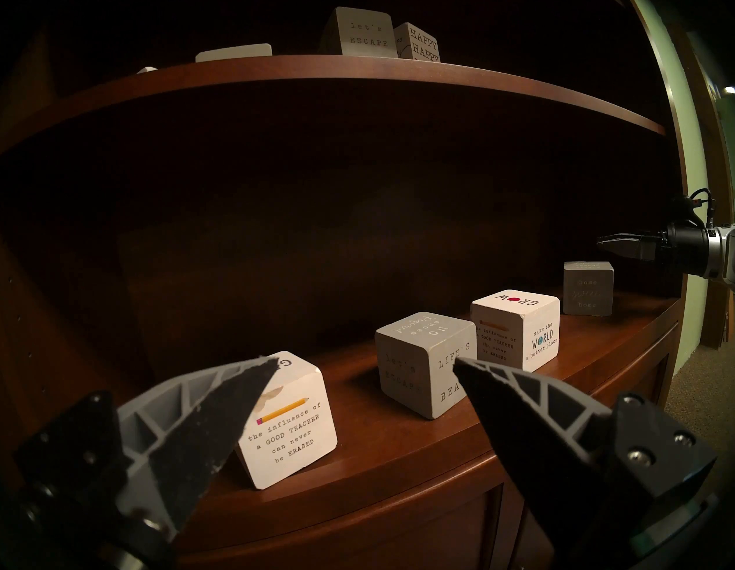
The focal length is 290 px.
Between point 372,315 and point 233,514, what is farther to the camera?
point 372,315

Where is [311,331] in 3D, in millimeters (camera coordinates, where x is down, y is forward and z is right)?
(80, 486, -95)

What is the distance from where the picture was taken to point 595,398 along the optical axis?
0.968ft

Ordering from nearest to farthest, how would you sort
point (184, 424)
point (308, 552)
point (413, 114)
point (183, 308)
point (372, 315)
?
point (184, 424) → point (308, 552) → point (413, 114) → point (183, 308) → point (372, 315)

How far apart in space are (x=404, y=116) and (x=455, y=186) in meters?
0.30

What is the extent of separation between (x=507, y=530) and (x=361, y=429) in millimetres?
242

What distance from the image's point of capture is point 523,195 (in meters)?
0.59

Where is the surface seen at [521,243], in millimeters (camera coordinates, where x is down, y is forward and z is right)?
(-92, 610, 342)

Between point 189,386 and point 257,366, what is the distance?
0.93 inches

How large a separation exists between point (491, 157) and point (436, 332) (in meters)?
0.45

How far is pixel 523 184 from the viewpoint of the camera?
0.59 m

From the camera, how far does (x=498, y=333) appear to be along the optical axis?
0.31 m

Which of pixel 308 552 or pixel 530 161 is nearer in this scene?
pixel 308 552

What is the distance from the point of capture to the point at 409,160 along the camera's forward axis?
492 mm

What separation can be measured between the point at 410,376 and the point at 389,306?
265 mm

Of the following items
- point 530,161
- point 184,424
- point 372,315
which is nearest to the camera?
point 184,424

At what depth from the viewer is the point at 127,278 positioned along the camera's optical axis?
37.7 cm

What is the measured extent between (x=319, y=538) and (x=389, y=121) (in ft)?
1.25

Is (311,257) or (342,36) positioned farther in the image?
(311,257)

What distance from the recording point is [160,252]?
0.39 metres

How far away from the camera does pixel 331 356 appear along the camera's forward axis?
437mm

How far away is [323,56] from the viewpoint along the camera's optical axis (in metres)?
0.17

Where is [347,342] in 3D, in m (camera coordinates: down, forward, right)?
(0.099, 0.488, -0.035)
